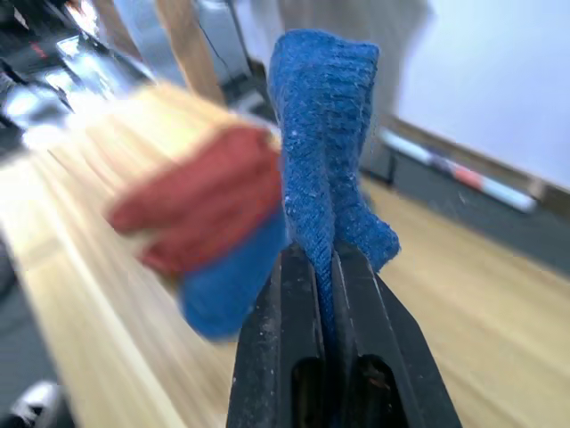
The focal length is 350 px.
Judge whether the spot at pixel (349, 67) lies more than 60mm away from the camera. True or false?
True

Depth estimate for the spot at pixel (495, 400), please.
192mm

delta depth the spot at pixel (517, 370) vs the spot at pixel (295, 40)?
71mm

Where along the depth axis is the spot at pixel (221, 151), counting from the camera?
381mm

